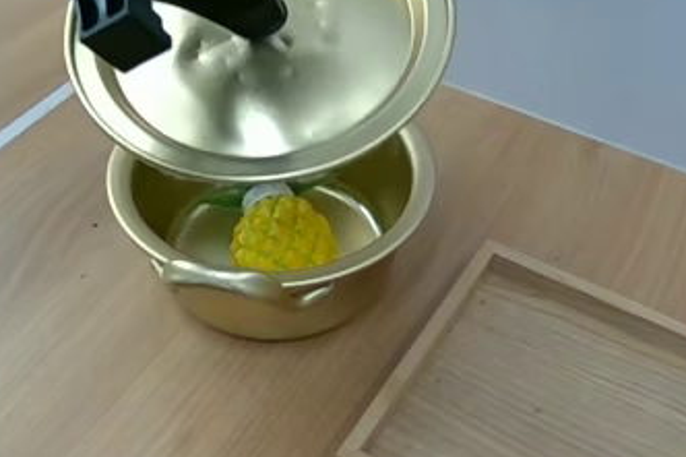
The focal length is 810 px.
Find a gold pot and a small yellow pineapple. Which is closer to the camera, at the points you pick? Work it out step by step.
Gold pot: at (375, 201), depth ≈ 46.9 cm
Small yellow pineapple: at (284, 234), depth ≈ 39.6 cm
Compare the depths: 39.6 < 46.9
Answer: small yellow pineapple
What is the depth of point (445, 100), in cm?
56.0
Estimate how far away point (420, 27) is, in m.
0.35
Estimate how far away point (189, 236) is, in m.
0.46
